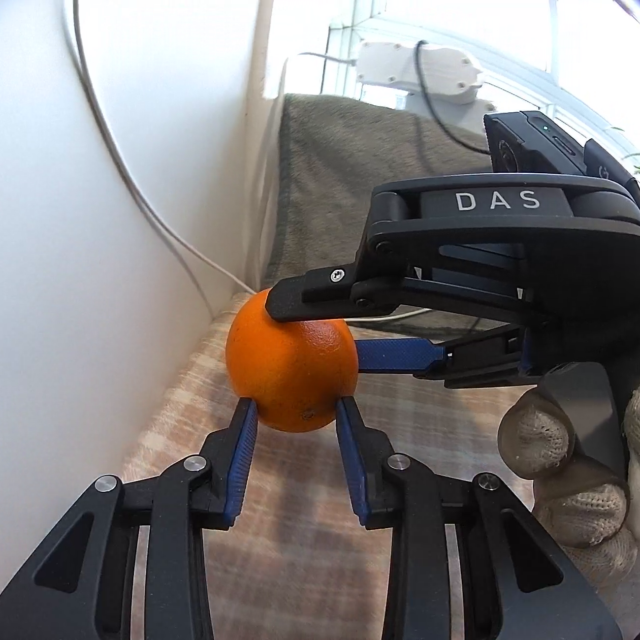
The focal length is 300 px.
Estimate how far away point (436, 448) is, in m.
0.178
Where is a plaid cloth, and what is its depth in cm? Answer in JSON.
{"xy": [296, 569], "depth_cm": 11.4}
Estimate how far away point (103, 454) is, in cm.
12.8
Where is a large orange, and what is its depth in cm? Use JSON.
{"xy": [296, 369], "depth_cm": 11.7}
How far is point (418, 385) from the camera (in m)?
0.224
